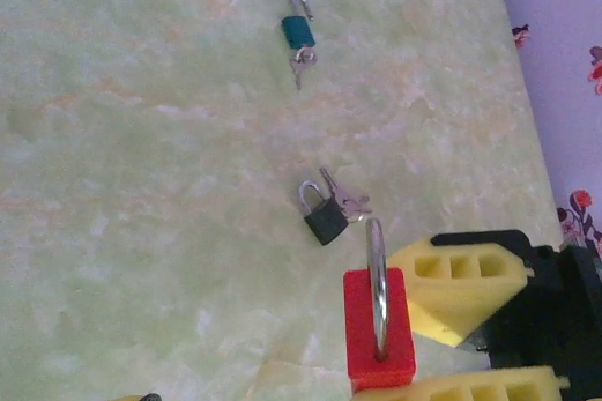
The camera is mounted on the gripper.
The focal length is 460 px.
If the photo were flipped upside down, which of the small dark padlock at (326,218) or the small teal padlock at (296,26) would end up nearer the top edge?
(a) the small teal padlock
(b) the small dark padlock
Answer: b
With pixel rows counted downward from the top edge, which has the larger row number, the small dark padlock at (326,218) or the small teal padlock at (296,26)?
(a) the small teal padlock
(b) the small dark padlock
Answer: b
